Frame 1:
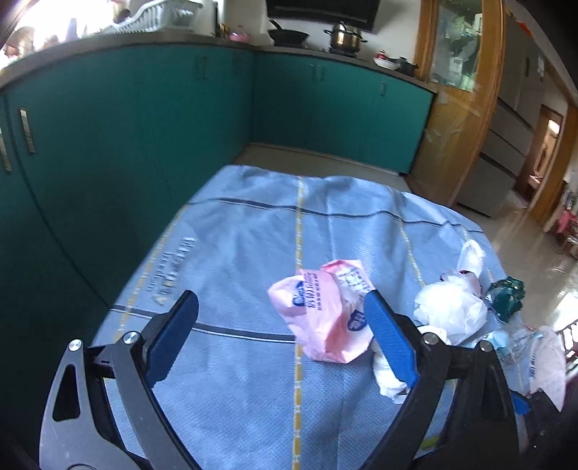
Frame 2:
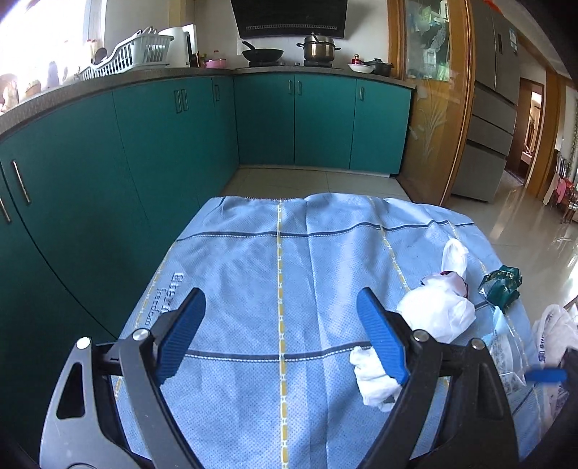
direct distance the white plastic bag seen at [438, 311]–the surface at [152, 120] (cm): 85.3
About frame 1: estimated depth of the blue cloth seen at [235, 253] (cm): 22.9
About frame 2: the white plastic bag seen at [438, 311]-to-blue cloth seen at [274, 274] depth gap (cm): 10.3
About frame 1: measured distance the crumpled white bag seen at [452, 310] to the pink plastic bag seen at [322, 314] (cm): 13.0
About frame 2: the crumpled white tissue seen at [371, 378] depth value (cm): 12.6
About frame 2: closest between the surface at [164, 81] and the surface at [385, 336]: surface at [385, 336]
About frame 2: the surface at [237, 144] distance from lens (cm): 151.3
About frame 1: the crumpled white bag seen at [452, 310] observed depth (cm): 14.4
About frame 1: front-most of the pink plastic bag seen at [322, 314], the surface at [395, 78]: pink plastic bag seen at [322, 314]
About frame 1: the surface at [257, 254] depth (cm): 23.1
